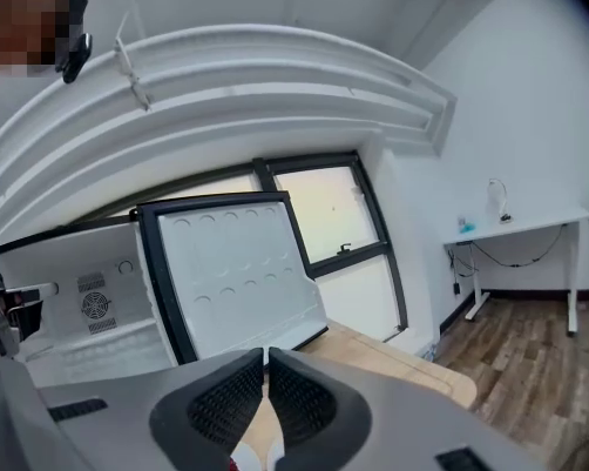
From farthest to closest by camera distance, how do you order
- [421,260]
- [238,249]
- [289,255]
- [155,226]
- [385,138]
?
[385,138] → [421,260] → [289,255] → [238,249] → [155,226]

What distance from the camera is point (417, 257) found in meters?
1.234

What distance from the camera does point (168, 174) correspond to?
971 mm

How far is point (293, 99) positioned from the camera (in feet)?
3.467

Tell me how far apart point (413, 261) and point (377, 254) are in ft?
0.954

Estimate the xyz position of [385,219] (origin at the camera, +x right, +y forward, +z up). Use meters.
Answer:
(0.764, 1.454, 0.149)

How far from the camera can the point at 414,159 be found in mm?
1480

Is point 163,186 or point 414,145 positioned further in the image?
point 414,145

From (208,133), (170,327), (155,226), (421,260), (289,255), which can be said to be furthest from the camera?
(421,260)

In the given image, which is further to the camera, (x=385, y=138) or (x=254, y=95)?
(x=385, y=138)

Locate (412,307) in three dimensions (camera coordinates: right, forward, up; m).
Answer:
(0.999, 1.294, -0.557)

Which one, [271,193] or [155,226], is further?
[271,193]

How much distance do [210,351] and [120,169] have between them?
3.691 feet

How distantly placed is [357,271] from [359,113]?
1273 mm

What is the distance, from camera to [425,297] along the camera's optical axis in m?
1.188

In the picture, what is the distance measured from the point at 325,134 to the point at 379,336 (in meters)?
1.629

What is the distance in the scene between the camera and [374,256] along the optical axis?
1424 mm

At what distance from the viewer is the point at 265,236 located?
18.52 inches

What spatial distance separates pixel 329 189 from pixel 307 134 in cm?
45.2

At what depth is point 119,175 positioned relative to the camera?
0.739m

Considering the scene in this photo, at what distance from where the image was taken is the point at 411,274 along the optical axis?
129.6 cm

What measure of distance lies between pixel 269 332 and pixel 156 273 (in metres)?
0.292

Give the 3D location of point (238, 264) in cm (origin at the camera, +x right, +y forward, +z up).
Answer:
(-13.3, 40.4, -6.9)
